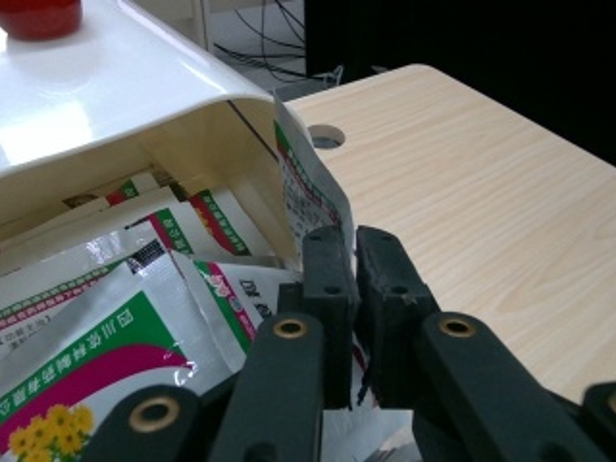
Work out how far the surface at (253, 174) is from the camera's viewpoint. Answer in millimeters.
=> Approximately 195 mm
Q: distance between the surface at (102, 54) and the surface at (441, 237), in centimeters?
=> Approximately 31.3 cm
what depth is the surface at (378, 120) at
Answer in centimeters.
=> Approximately 49.9 cm
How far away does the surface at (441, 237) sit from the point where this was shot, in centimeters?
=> Approximately 37.4 cm
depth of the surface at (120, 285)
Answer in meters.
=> Approximately 0.112 m
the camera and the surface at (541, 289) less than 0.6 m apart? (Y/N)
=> Y
